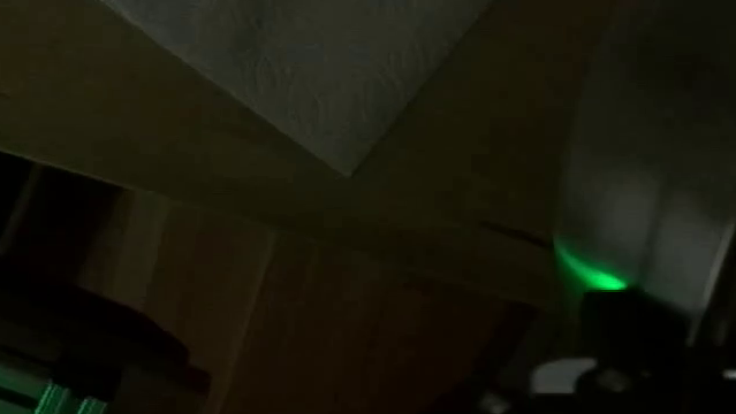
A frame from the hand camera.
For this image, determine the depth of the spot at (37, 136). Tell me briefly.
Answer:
Maybe 0.463 m.
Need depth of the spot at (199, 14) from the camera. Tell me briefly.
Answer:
Approximately 0.445 m.
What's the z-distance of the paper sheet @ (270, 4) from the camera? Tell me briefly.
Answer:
0.445 m from the camera.
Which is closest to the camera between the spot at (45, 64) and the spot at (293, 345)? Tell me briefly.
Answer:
The spot at (45, 64), I think.
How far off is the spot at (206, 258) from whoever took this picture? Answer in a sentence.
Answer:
It's 1.477 m away.
